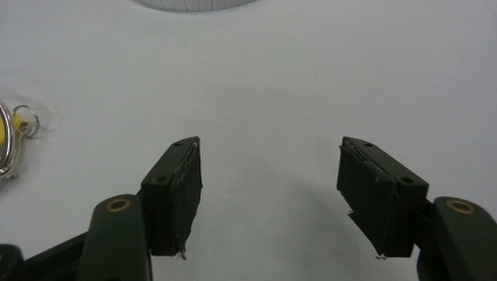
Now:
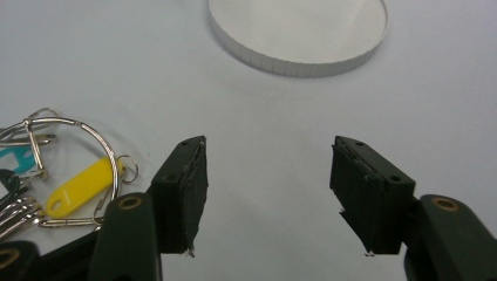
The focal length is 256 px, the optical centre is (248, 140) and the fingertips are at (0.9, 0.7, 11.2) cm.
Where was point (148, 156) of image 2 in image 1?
[55, 108]
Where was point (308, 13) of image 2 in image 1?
out of view
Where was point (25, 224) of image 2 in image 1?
out of view
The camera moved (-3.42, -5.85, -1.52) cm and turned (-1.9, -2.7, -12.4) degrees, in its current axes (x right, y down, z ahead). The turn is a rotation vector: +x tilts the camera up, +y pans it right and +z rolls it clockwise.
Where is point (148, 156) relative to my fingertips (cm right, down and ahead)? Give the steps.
Match in image 1: (55, 108)
Lens distortion: small
Corrected for the turn = (55, 108) rotated by (1.9, 2.7, 12.4) degrees = (84, 62)
Parallax in y = 62 - 156 = -94 px
Pixels from centre = 62 - 140 = -78 px
Depth = (focal length × move down - pixels from centre × move ahead) / parallax = (256 × (-5.85) - (-78) × (-1.52)) / (-94) = (-1497.6 - 118.56) / (-94) = -1616.16 / (-94) = 17.2 cm
Right of the camera = (x - centre x) × depth / focal length = (148 - 248) × 17.2 / 256 = -6.7 cm
Down from the camera = (y - centre y) × depth / focal length = (156 - 140) × 17.2 / 256 = 1.1 cm
Offset = (right, down, depth) - fingertips = (-6.7, 1.1, 17.2) - (0.9, 0.7, 11.2) = (-7.6, 0.4, 6.0) cm
Between the fingers? no
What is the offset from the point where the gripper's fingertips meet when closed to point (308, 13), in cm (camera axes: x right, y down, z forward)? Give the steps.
Match in image 1: out of view, so can't triangulate
Estimated depth ≈ 23.1 cm
Right of the camera ≈ 5.5 cm
Down from the camera ≈ -11.6 cm
Offset = (right, down, depth) - fingertips = (5.5, -11.6, 23.1) - (0.9, 0.7, 11.2) = (4.6, -12.3, 11.9) cm
Between the fingers? no
